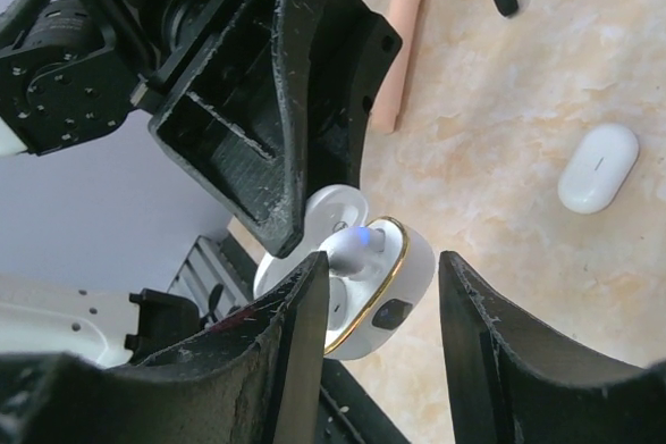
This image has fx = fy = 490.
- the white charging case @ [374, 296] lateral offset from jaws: 0.3 centimeters to the left
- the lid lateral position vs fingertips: 1.6 centimeters to the left
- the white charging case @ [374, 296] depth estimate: 15.9 centimeters
